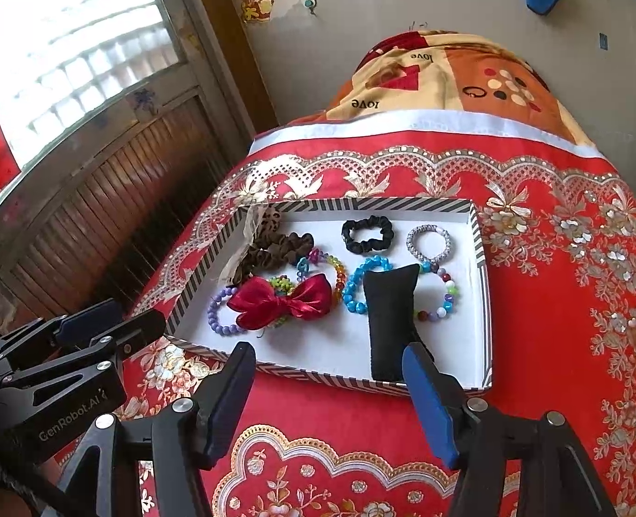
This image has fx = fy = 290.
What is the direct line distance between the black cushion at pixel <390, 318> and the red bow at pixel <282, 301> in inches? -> 4.2 inches
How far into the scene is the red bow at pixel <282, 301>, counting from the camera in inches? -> 10.9 inches
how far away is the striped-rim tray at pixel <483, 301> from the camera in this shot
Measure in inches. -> 8.8 inches
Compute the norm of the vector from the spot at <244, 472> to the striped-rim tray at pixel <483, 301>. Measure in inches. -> 10.4 inches
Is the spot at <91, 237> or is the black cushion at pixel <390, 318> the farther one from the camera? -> The spot at <91, 237>
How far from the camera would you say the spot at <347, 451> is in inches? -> 7.5 inches
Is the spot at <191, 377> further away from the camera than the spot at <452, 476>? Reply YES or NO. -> YES
